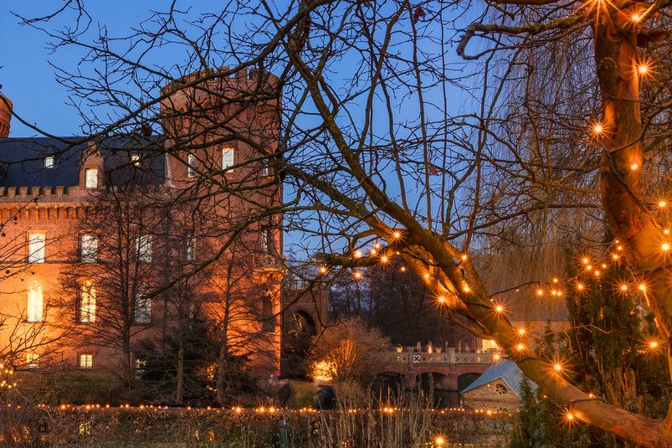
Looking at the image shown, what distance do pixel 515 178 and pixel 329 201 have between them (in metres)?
0.88

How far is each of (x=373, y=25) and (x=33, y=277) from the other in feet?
86.4

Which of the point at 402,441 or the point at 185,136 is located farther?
the point at 402,441

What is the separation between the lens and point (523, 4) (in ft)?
10.2

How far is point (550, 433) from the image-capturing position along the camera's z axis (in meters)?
4.00

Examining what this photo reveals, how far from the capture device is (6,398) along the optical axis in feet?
29.1

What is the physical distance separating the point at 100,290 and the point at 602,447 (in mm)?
19093

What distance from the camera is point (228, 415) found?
46.6 ft

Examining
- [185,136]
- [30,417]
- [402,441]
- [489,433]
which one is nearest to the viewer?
[185,136]

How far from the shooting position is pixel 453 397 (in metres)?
26.4

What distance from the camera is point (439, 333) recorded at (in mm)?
35671

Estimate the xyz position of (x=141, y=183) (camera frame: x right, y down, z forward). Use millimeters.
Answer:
(-4160, -838, 15403)

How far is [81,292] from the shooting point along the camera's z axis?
21071 mm

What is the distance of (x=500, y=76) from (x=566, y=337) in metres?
1.46

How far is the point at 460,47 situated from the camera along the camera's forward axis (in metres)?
3.35

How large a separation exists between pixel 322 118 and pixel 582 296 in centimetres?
186

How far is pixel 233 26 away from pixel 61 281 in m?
21.6

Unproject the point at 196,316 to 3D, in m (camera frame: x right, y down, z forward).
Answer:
(-3.75, 2.46, 19.34)

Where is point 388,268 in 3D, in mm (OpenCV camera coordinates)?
(215, 213, 3605)

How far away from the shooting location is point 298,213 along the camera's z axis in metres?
3.81

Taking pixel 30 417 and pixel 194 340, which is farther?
pixel 194 340

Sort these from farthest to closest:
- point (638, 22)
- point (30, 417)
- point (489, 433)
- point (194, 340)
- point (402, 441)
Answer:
point (194, 340)
point (489, 433)
point (30, 417)
point (402, 441)
point (638, 22)
